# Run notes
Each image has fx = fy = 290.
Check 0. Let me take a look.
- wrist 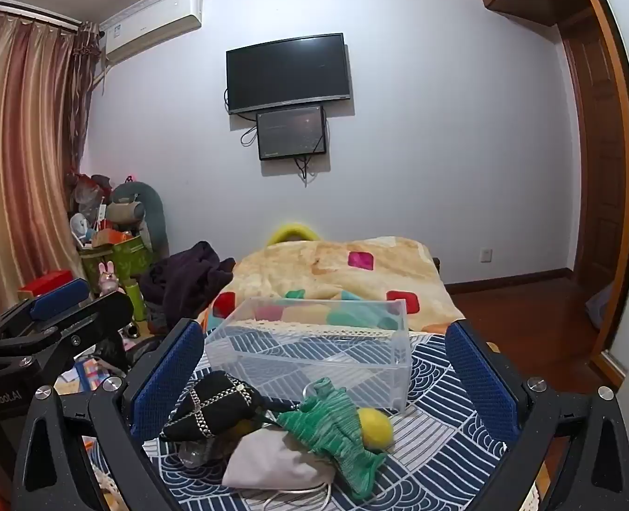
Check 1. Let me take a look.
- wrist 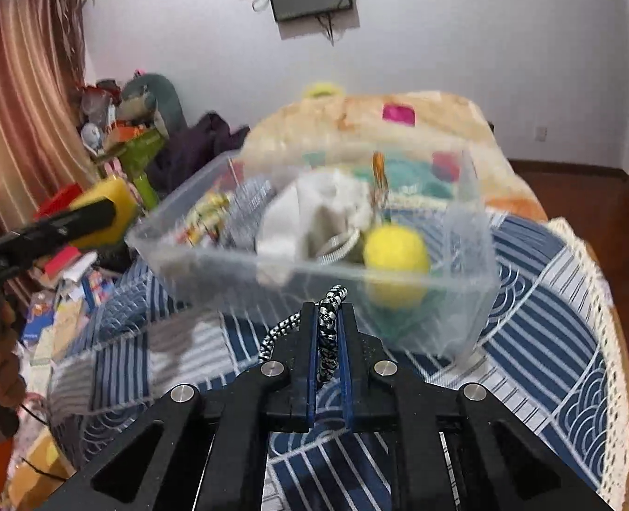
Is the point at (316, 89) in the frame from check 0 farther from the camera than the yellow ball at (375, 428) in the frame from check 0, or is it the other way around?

the point at (316, 89) in the frame from check 0

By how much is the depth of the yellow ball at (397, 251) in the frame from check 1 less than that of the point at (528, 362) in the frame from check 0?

89 centimetres

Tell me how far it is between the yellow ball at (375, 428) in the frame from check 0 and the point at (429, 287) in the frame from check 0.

63 centimetres

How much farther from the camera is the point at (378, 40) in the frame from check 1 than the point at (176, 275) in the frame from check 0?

19 centimetres

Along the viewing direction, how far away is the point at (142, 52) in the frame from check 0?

145 centimetres

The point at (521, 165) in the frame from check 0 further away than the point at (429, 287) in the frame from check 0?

yes

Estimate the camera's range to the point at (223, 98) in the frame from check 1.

146 centimetres

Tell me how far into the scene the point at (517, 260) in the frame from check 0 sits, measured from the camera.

169 centimetres

